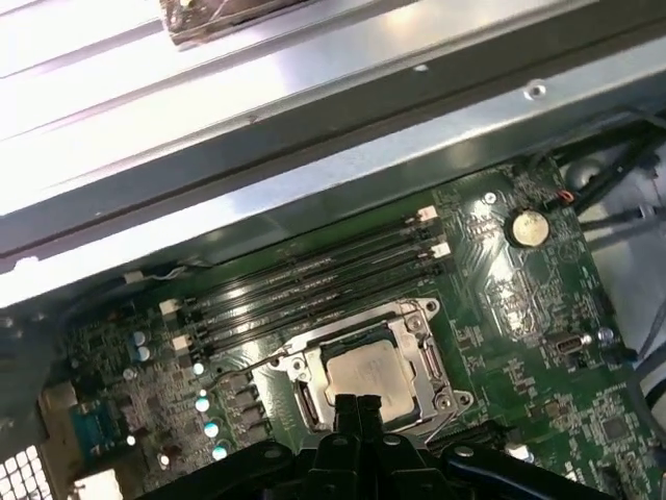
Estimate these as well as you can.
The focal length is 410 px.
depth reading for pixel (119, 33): 26.8 cm
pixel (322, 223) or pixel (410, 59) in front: Pixel (322, 223)
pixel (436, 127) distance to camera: 8.7 cm
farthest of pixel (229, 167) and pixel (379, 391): Pixel (379, 391)
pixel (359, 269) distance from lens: 23.4 cm
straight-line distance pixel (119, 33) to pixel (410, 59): 19.1 cm
